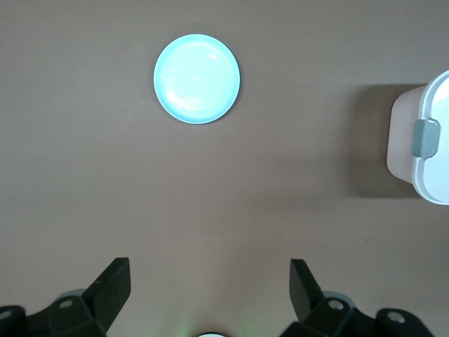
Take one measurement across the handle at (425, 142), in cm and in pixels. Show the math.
Physical size ≈ 6.6 cm
Endpoints: (424, 158), (428, 119)
Apparent size = √((428 - 424)² + (158 - 119)²) = 39 px
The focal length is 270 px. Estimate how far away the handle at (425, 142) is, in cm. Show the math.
Distance from the camera = focal length · physical size / apparent size = 270 · 6.6 / 39 = 45.7 cm
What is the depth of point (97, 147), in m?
0.63
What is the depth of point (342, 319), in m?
0.10
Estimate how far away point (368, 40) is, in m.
0.58
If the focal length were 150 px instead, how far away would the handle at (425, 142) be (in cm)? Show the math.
Distance from the camera = focal length · physical size / apparent size = 150 · 6.6 / 39 = 25.4 cm
